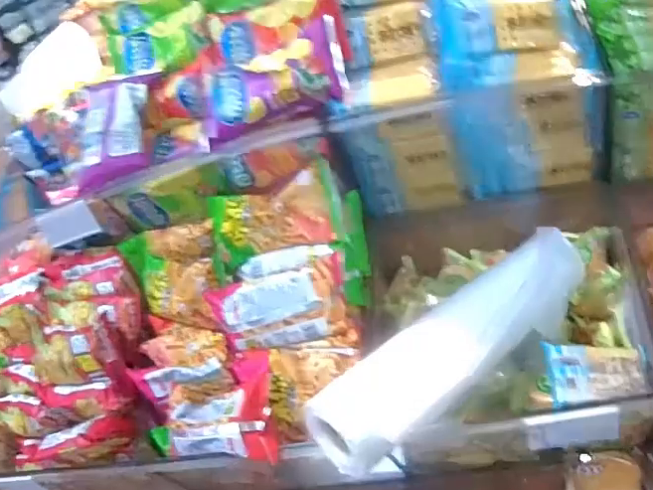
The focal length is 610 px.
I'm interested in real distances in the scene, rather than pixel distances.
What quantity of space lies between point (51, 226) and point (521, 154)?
628mm

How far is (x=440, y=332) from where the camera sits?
0.568 metres

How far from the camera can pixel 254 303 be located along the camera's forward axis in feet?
2.157

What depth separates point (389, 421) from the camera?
0.519m

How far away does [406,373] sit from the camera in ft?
1.789

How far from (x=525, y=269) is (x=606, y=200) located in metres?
0.217

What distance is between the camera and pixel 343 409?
532mm

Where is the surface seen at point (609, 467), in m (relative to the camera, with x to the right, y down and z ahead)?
(0.331, 0.257, 0.631)

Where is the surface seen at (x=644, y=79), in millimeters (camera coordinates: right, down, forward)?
(321, -192, 571)

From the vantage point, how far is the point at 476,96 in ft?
2.052

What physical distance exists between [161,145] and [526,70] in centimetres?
46.0

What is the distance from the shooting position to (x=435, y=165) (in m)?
0.709

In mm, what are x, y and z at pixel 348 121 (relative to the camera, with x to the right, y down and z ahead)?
(20, -135, 659)

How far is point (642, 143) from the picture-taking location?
638mm

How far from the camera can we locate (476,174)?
719 millimetres
